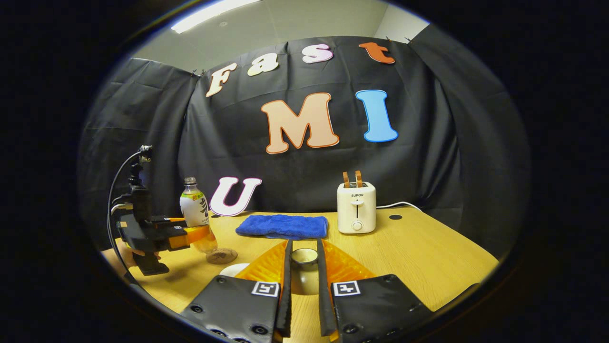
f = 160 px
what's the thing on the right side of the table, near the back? it's a white toaster with two brown slices sticking out the top.
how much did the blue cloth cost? can't tell from a photo
the point at (366, 196) vs the folded blue cloth located at (283, 226), which is further away The folded blue cloth located at (283, 226).
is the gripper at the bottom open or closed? it's open
From this vantage point, how far off is the point at (277, 116)? Give it in mm. 771 millimetres.
Compare the depth of the wooden table located at (419, 253) and the round brown coaster located at (221, 256); which is closer to the camera? The wooden table.
Estimate the true distance between the folded blue cloth located at (283, 226) and the wooden table located at (419, 253). Give it in mm. 441 millimetres.
